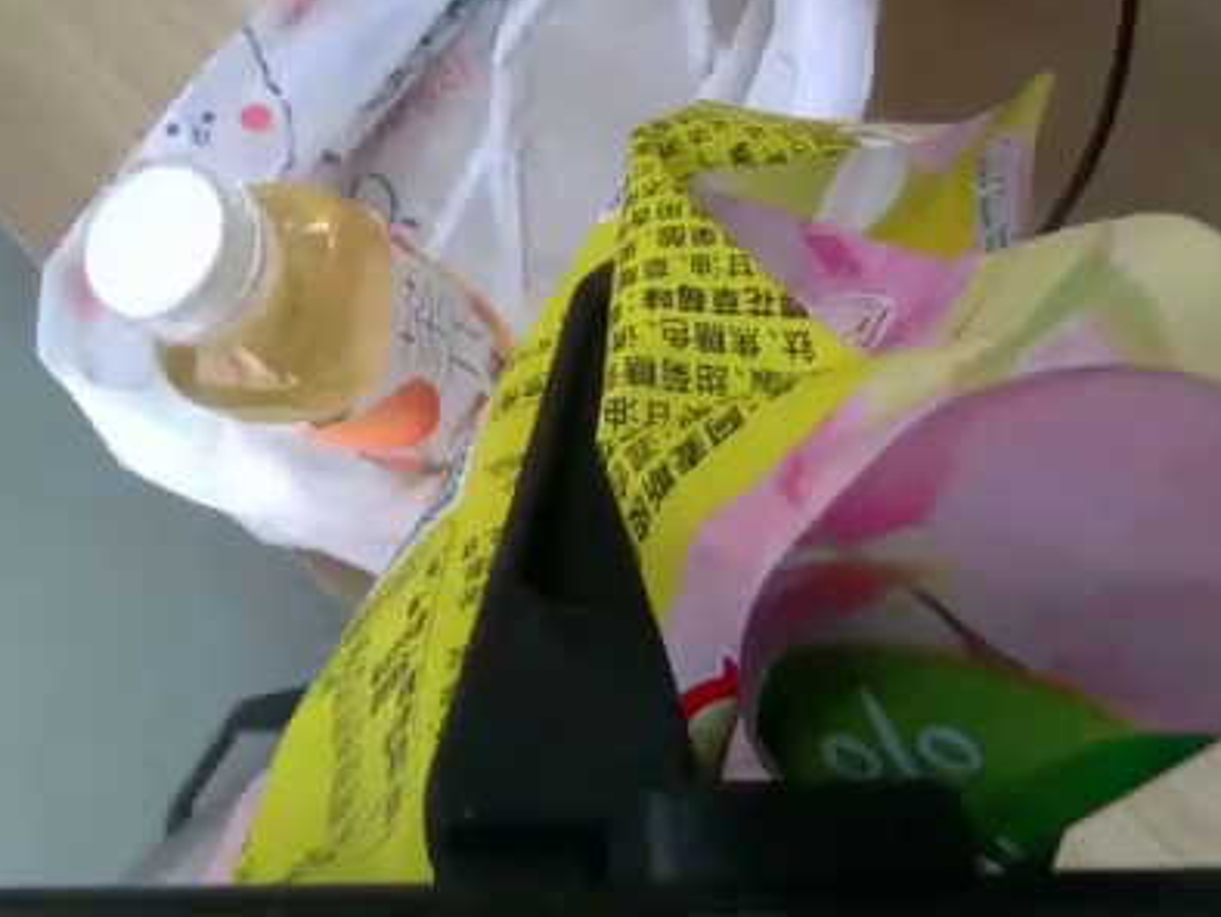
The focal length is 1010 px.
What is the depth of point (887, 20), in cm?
40.1
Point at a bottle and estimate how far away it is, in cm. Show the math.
Position in the image: (323, 333)
Edge pixels: (254, 420), (330, 194)
Size in pixels = sqrt((330 - 254)^2 + (420 - 194)^2) = 238 px
Real size ≈ 6.3 cm
Distance = focal length * real size / size in pixels = 1010 * 6.3 / 238 = 26.7 cm
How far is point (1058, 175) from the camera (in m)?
0.370
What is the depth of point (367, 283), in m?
0.268
